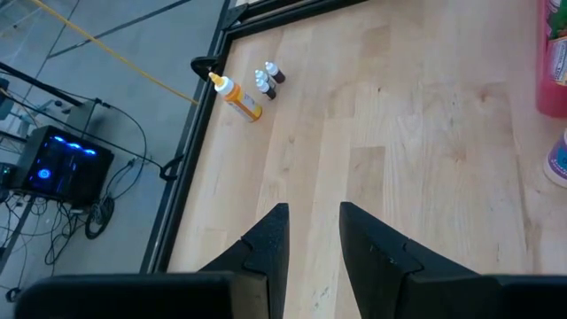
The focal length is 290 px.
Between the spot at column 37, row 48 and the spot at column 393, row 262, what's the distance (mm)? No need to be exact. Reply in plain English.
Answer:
Straight-line distance, the spot at column 37, row 48 to the spot at column 393, row 262: 6118 mm.
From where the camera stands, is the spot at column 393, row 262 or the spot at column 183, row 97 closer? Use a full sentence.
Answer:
From the camera's viewpoint, the closer of the spot at column 393, row 262 and the spot at column 183, row 97 is the spot at column 393, row 262.
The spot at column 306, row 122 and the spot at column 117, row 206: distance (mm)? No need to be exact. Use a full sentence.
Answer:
From the spot at column 306, row 122 to the spot at column 117, row 206 it is 2017 mm.
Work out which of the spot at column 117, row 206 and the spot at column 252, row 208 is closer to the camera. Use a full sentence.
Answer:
Between the spot at column 117, row 206 and the spot at column 252, row 208, the lens is nearest to the spot at column 252, row 208.
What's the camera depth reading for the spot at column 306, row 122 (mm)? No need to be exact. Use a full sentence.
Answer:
From the viewpoint of this photo, the spot at column 306, row 122 is 461 mm away.
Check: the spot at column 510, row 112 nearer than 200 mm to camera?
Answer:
No.
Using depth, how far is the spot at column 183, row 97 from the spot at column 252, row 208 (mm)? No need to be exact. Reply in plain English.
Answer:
Straight-line distance, the spot at column 183, row 97 to the spot at column 252, row 208: 1910 mm.
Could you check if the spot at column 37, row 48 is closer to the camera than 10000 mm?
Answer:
Yes.
